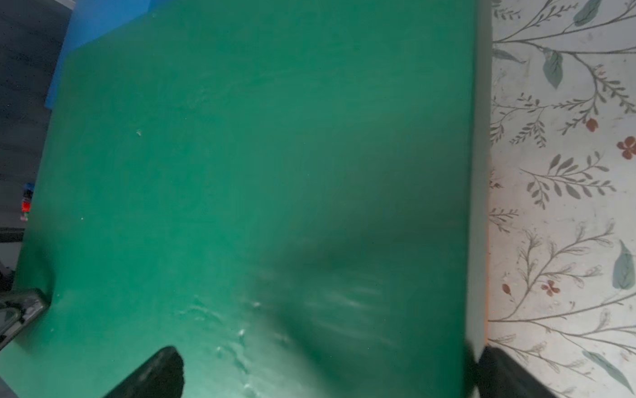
How much further from the lens than pixel <270, 284> is pixel <528, 331>, in inches? -> 5.7 inches
How much further from the lens than pixel <186, 205> is pixel <556, 97>, in inches? -> 4.8 inches
How much further from the lens than pixel <225, 153> is pixel <517, 32>, in inches? -> 6.3 inches
Compute the depth of pixel <300, 195> in camera coordinates. Use inches. -> 4.4 inches
